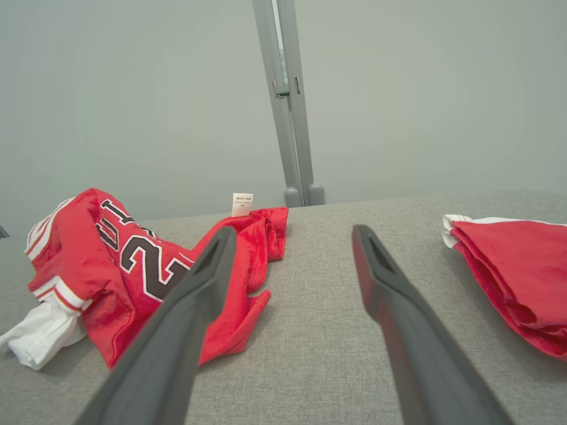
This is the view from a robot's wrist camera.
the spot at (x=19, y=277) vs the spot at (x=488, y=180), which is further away spot at (x=488, y=180)
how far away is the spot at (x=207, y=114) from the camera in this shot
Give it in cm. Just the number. 56.0
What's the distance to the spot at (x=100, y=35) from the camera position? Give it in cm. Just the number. 50.4
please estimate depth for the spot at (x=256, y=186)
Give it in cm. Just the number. 63.3
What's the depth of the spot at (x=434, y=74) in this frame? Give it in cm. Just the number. 48.7
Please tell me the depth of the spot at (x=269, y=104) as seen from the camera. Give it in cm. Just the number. 53.9
